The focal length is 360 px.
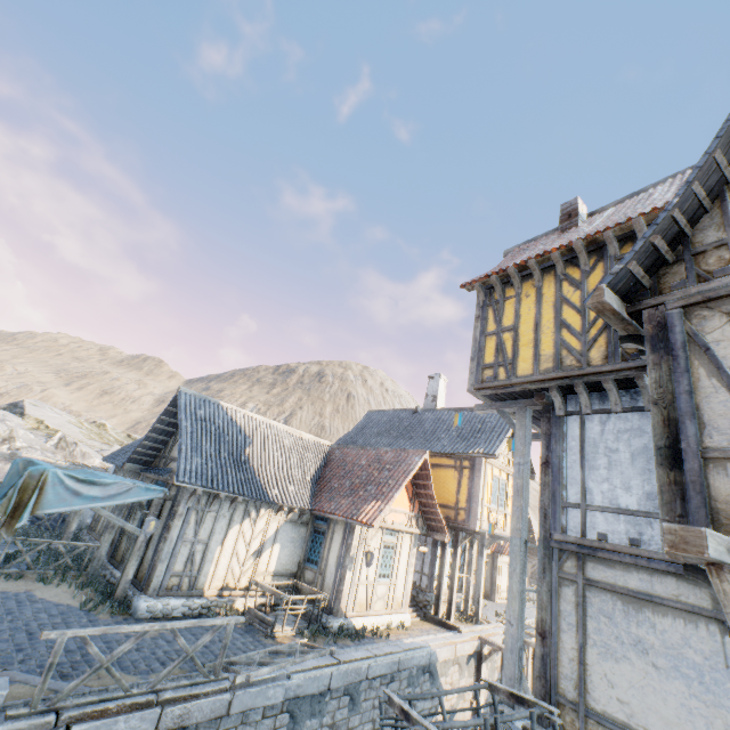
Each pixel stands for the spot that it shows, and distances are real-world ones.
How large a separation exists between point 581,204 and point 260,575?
51.0 ft

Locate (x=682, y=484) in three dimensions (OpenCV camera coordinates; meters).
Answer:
(3.47, 1.30, 3.98)

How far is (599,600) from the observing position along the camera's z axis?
19.7 ft

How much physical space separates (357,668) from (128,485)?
795 centimetres

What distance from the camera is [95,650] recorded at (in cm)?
579

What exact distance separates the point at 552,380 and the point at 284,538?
10.8 m

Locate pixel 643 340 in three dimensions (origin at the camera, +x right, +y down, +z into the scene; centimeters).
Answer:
(401, -35, 525)

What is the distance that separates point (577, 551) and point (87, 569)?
1497 centimetres

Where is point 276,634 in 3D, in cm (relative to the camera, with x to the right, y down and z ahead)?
(-247, 753, 1020)

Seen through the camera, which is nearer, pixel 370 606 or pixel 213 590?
pixel 213 590

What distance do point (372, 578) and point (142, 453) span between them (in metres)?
9.72

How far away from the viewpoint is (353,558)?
1258 cm

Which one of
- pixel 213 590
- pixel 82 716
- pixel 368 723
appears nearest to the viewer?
pixel 82 716

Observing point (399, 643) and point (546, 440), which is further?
point (399, 643)

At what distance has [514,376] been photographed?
8.17 m

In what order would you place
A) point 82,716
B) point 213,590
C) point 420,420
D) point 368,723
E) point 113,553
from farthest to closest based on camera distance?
point 420,420
point 113,553
point 213,590
point 368,723
point 82,716

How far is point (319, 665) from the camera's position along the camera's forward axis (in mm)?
8766

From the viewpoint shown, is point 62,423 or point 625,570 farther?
point 62,423

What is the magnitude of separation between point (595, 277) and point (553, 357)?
187 centimetres

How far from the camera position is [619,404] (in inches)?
267

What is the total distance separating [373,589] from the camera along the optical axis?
1312cm

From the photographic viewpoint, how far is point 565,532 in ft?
22.1

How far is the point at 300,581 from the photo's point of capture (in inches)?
524
